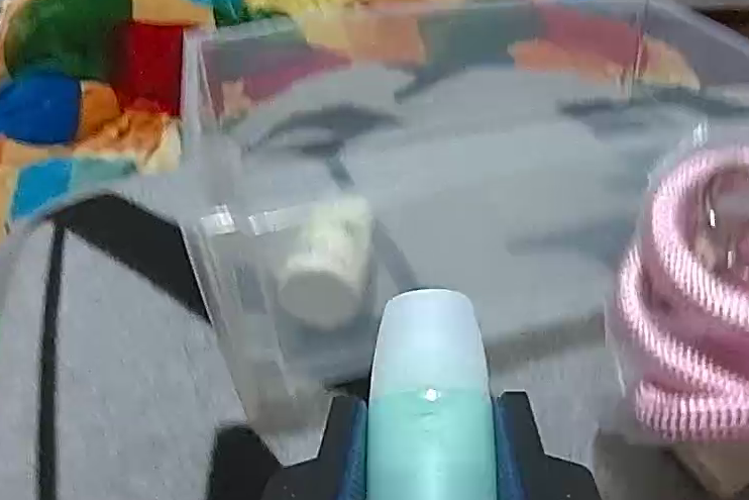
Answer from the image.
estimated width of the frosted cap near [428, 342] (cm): 2.2
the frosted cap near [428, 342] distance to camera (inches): 4.9
